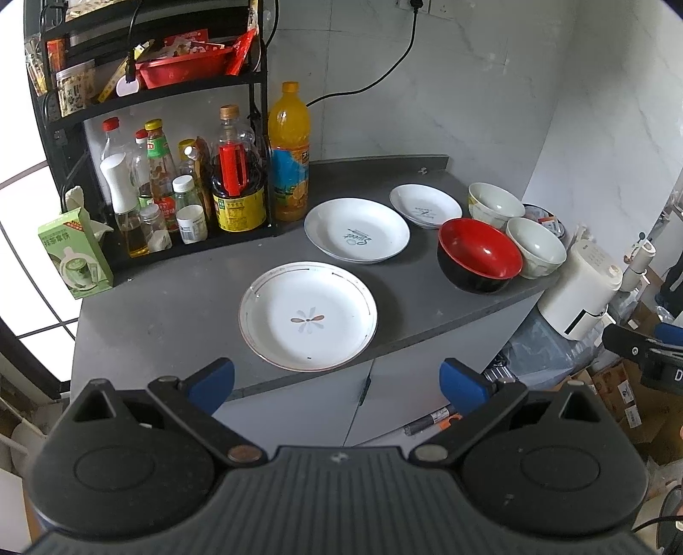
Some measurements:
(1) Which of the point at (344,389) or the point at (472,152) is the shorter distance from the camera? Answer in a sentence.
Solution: Looking at the point at (344,389) and the point at (472,152), what sits nearer the lens is the point at (344,389).
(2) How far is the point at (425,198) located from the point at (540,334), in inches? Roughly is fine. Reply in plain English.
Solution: Straight-line distance, the point at (425,198) to the point at (540,334): 22 inches.
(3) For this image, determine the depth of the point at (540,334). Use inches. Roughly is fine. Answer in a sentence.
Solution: The point at (540,334) lies at roughly 33 inches from the camera.
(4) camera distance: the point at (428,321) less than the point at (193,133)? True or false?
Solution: True
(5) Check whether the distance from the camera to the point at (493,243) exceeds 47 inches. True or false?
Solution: False
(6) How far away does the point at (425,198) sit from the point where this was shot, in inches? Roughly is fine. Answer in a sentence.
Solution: Relative to the camera, the point at (425,198) sits at a depth of 29 inches.
